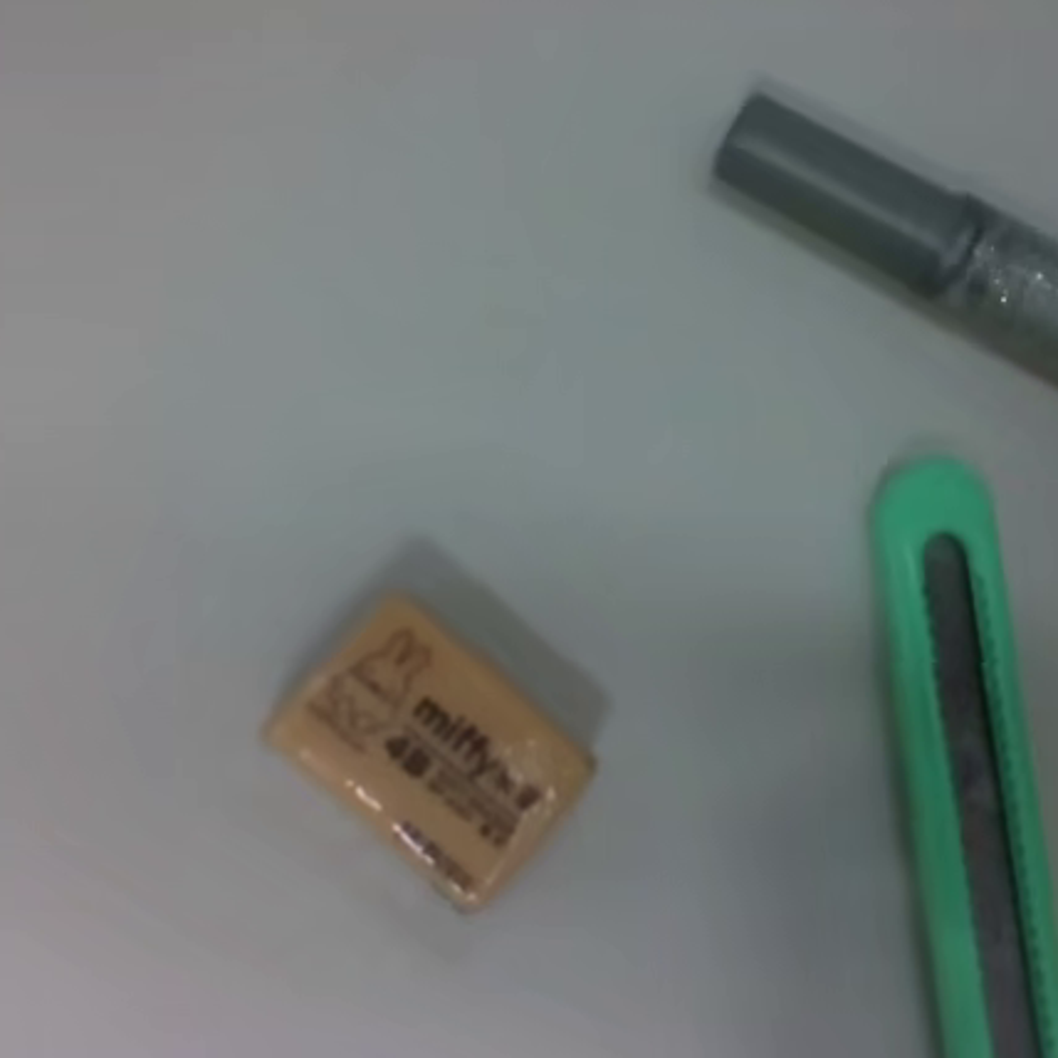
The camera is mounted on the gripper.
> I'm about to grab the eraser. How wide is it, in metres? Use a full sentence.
To fit around the eraser, the fingers should spread 0.021 m.
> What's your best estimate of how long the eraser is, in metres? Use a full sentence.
Along its longest axis, the eraser measures 0.031 m.
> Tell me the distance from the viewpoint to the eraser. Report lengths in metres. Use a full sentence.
The scene depth at the eraser is 0.166 m.
